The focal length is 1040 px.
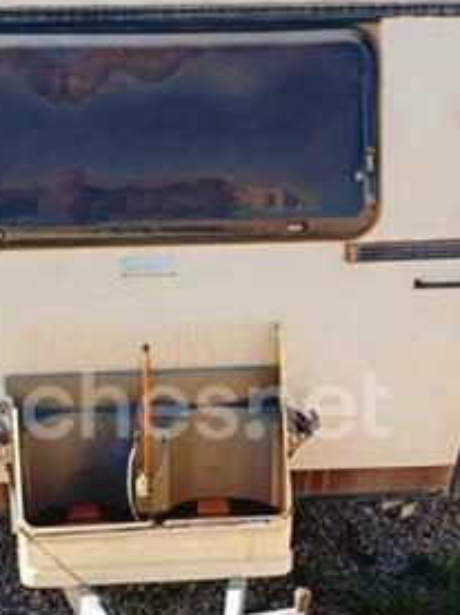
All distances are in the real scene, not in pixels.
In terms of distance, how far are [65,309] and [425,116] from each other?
1524 millimetres

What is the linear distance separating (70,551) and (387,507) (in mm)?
1471

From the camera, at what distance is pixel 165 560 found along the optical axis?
379 cm

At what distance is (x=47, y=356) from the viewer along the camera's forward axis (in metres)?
3.98

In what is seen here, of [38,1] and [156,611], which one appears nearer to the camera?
[38,1]

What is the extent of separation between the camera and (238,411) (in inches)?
163

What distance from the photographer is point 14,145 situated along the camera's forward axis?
3.84 metres

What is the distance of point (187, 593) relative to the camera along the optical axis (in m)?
4.64

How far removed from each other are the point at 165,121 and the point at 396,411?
147 centimetres

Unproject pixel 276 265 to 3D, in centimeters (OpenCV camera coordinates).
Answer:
(17, -16, 402)

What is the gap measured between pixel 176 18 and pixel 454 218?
4.20ft

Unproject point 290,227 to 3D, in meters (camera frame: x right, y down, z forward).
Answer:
(0.22, -0.30, 4.00)

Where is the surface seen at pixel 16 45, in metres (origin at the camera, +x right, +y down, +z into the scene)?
(-0.77, -0.94, 3.78)

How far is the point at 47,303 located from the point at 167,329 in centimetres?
47

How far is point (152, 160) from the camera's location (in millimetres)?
3928

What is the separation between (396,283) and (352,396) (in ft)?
1.58

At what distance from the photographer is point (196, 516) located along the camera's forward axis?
4.10 m

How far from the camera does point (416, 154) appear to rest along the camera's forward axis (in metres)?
4.03

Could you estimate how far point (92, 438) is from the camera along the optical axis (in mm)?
4095
